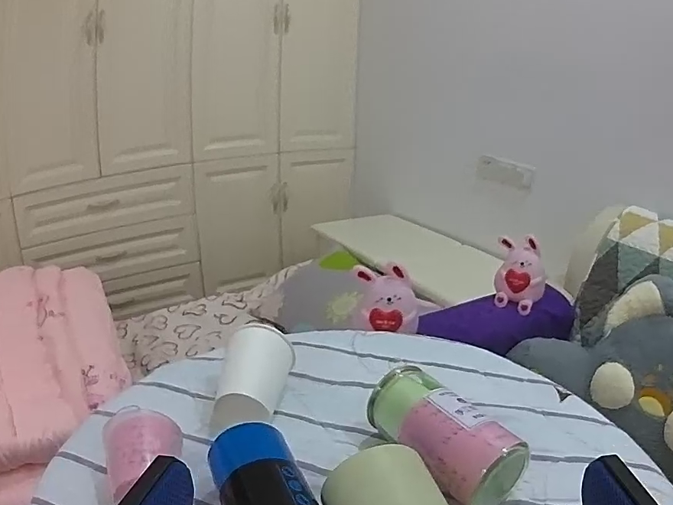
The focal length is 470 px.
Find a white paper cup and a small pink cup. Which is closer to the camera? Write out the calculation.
White paper cup: at (256, 363), depth ≈ 41.6 cm
Small pink cup: at (137, 436), depth ≈ 31.3 cm
Compare the depths: 31.3 < 41.6
Closer: small pink cup
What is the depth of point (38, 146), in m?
1.335
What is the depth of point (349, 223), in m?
1.886
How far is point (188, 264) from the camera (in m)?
1.907
